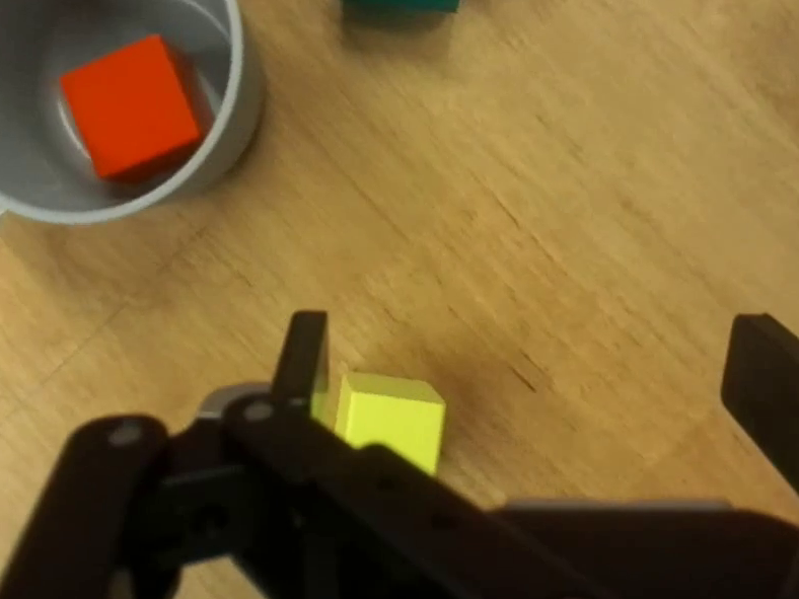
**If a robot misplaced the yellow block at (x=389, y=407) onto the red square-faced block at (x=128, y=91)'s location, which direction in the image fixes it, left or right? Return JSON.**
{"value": "right"}

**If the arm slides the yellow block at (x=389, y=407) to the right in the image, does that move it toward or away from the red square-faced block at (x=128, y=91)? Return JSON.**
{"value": "away from"}

